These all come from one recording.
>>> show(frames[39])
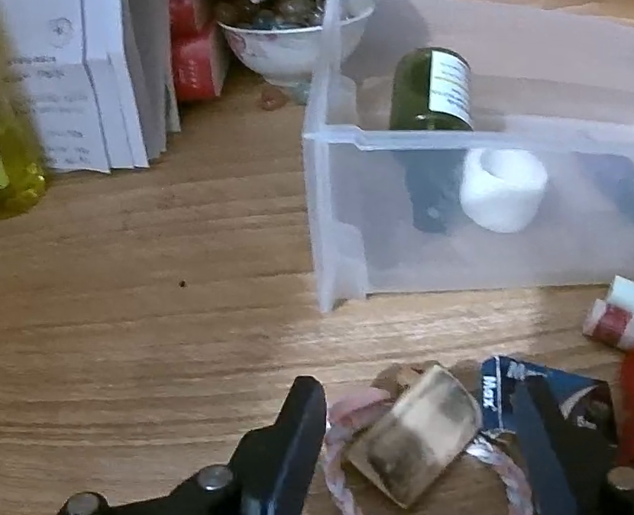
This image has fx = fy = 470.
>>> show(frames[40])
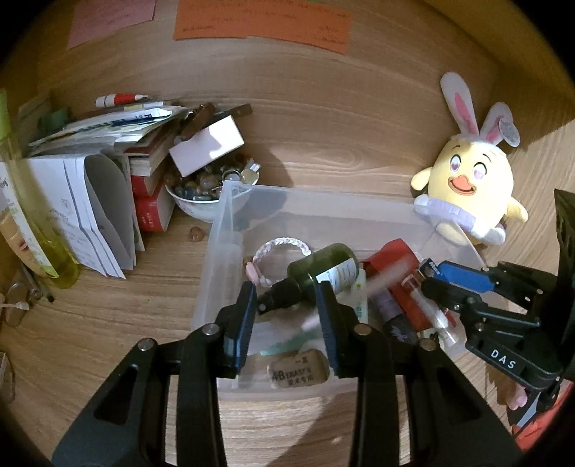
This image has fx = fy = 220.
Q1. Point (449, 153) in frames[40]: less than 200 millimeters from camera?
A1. No.

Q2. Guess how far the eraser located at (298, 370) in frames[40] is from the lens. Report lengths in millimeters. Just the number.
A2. 123

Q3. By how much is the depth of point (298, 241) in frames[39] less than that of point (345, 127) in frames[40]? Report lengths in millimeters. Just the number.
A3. 67

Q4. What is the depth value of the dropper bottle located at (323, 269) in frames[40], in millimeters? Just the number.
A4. 169

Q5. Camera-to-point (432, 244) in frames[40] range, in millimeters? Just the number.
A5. 243

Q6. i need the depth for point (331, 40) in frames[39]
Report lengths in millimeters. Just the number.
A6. 173

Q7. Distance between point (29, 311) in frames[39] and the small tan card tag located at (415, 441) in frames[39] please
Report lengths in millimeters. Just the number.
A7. 179

